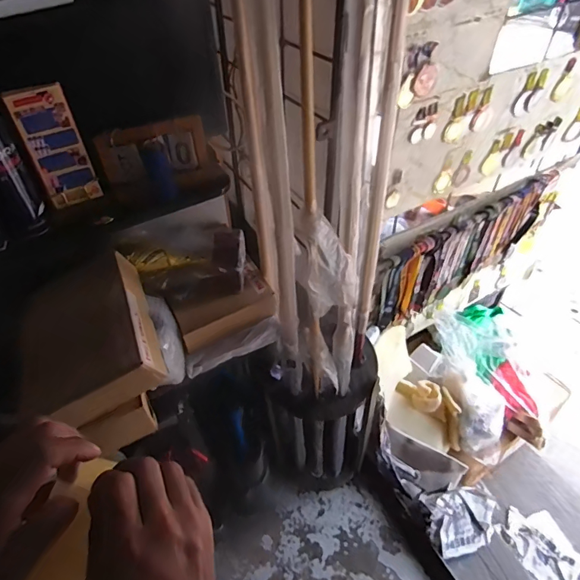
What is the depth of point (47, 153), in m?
0.676
